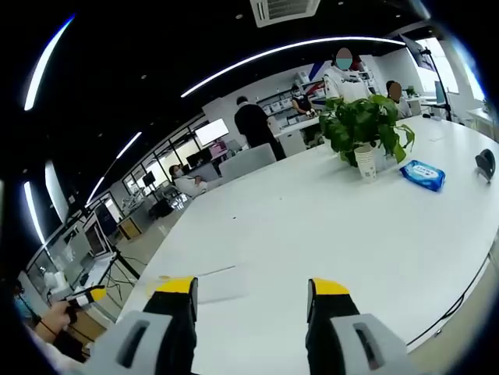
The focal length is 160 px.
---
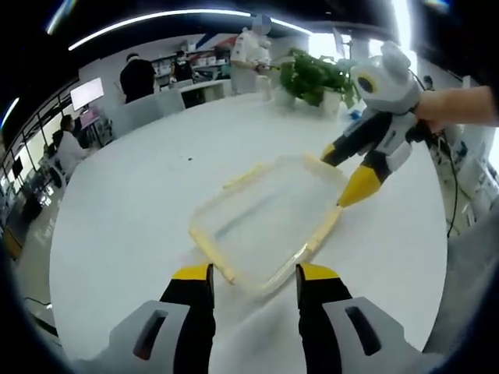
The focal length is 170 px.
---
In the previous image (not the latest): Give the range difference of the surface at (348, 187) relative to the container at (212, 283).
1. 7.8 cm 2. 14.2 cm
1.
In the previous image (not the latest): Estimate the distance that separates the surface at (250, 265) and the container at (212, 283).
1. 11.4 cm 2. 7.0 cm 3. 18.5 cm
1.
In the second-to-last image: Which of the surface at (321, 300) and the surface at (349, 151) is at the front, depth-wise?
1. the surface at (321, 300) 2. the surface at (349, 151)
1.
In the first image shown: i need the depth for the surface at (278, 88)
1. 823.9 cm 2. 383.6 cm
2.
